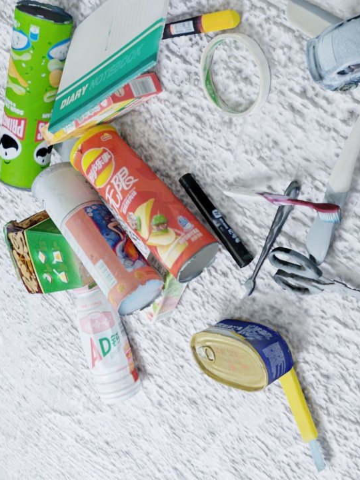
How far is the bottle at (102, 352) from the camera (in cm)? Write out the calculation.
Edge pixels: (86, 287), (121, 401)
Actual span parallel to the image plane: about 18.4 cm
Apparent span = sqrt((121 - 86)^2 + (401 - 287)^2) = 119 px
Focal length: about 610 px
Depth = focal length * actual span / apparent span = 610 * 18.4 / 119 = 94.3 cm
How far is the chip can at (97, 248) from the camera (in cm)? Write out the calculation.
Edge pixels: (46, 168), (147, 306)
Actual span parallel to the image plane: about 21.9 cm
Apparent span = sqrt((147 - 46)^2 + (306 - 168)^2) = 171 px
Depth = focal length * actual span / apparent span = 610 * 21.9 / 171 = 78.1 cm
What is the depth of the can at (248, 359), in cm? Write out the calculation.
Edge pixels: (193, 355), (292, 355)
Actual span parallel to the image plane: about 12.2 cm
Apparent span = 292 - 193 = 99 px
Depth = focal length * actual span / apparent span = 610 * 12.2 / 99 = 75.2 cm
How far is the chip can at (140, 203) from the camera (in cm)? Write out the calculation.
Edge pixels: (81, 136), (204, 269)
Actual span parallel to the image plane: about 22.2 cm
Apparent span = sqrt((204 - 81)^2 + (269 - 136)^2) = 181 px
Depth = focal length * actual span / apparent span = 610 * 22.2 / 181 = 74.8 cm
